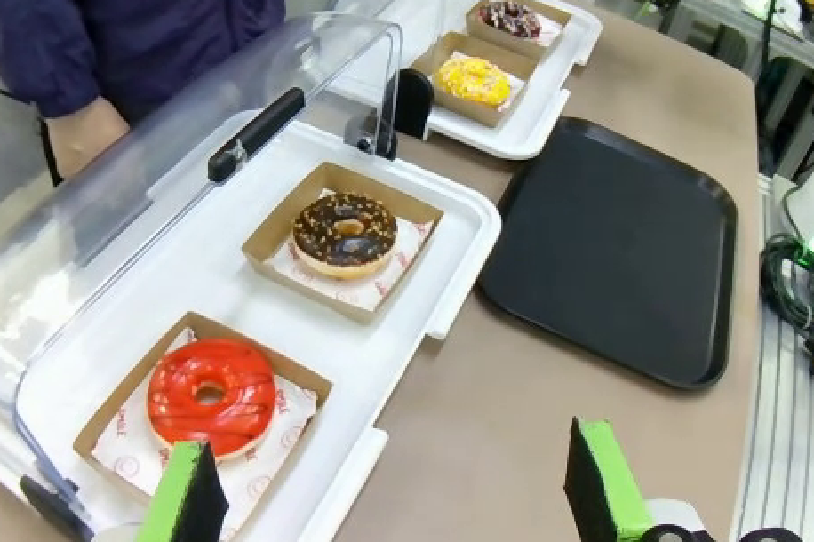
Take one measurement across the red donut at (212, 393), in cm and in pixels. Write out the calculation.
Real span: about 9.2 cm
Opposite edges: (151, 376), (272, 413)
Apparent span = sqrt((272 - 151)^2 + (413 - 376)^2) = 127 px
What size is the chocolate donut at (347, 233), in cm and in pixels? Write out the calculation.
Real span: about 9.0 cm
Opposite edges: (294, 235), (395, 235)
Apparent span = 395 - 294 = 101 px
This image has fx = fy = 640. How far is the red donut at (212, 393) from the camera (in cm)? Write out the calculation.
Distance from the camera = focal length * real span / apparent span = 640 * 9.2 / 127 = 46.4 cm
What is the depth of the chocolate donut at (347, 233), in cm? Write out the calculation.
Distance from the camera = focal length * real span / apparent span = 640 * 9.0 / 101 = 57.0 cm
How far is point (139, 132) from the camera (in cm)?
41.4
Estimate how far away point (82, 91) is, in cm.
55.2
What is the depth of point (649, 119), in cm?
80.8
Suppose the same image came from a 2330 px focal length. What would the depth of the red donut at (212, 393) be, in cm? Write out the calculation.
Distance from the camera = focal length * real span / apparent span = 2330 * 9.2 / 127 = 168.8 cm
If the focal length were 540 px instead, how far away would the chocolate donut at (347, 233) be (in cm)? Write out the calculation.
Distance from the camera = focal length * real span / apparent span = 540 * 9.0 / 101 = 48.1 cm
